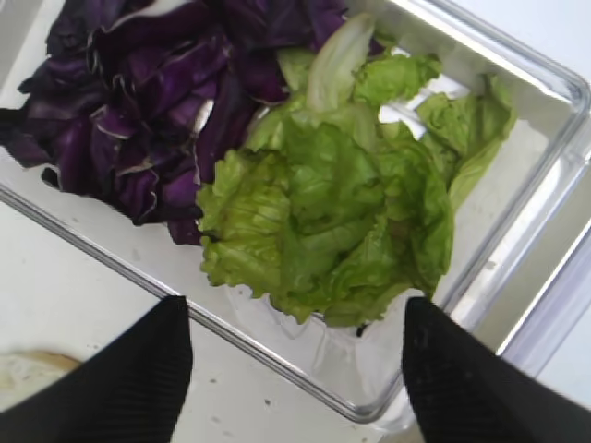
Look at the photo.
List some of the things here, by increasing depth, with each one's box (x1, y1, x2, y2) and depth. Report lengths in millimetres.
green lettuce: [285, 123, 383, 233], 162 mm
green lettuce: [307, 102, 378, 151], 165 mm
green lettuce: [280, 216, 373, 299], 172 mm
green lettuce: [376, 138, 454, 294], 172 mm
green lettuce: [307, 13, 375, 114], 174 mm
purple cabbage: [0, 0, 345, 245], 175 mm
green lettuce: [324, 282, 412, 328], 175 mm
green lettuce: [324, 214, 405, 327], 176 mm
green lettuce: [245, 93, 306, 151], 181 mm
green lettuce: [354, 54, 441, 106], 181 mm
green lettuce: [373, 21, 398, 54], 183 mm
green lettuce: [277, 48, 315, 92], 184 mm
green lettuce: [417, 76, 517, 210], 185 mm
green lettuce: [380, 121, 416, 146], 186 mm
green lettuce: [420, 132, 461, 189], 188 mm
green lettuce: [197, 150, 290, 296], 189 mm
clear plastic container: [0, 0, 591, 432], 191 mm
clear plastic container: [498, 221, 591, 377], 198 mm

